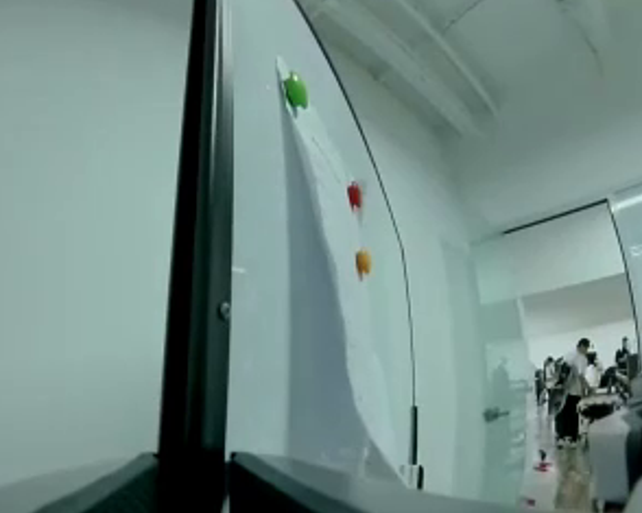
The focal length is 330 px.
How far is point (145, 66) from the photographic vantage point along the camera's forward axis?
0.828 m

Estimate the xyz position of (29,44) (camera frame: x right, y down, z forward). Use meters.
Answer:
(-0.647, -0.565, 0.528)

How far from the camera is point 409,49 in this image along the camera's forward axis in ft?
7.178

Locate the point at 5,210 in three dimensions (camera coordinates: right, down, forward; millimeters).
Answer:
(-569, -107, 425)

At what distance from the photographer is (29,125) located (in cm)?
49.8

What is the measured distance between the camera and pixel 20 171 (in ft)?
1.524

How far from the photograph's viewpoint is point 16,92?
48.3cm

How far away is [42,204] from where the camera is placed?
49.1cm

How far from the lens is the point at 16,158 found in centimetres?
46.1

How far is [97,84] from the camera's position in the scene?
67.1 cm

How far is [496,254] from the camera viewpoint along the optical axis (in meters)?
2.315

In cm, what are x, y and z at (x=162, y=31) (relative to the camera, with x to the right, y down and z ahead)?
(-47.1, -79.7, 93.9)
